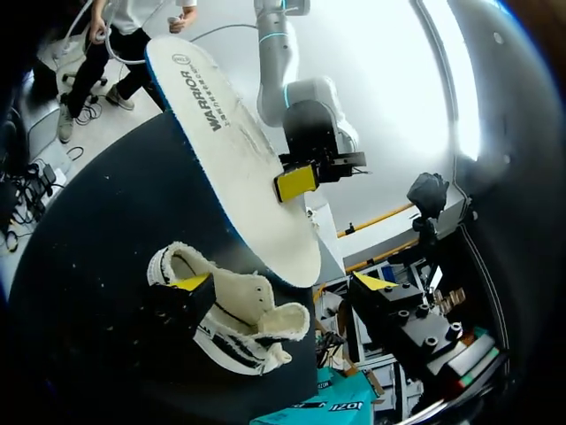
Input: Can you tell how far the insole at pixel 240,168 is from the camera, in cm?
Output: Around 11.3 cm
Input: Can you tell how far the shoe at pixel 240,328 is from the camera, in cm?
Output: Around 25.8 cm
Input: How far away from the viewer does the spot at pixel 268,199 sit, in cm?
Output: Around 13.3 cm
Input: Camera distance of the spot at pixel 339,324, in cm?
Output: Around 188.5 cm
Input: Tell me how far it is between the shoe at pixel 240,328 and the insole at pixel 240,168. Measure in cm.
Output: Around 26.8 cm
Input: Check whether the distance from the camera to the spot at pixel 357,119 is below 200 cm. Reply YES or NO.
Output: YES
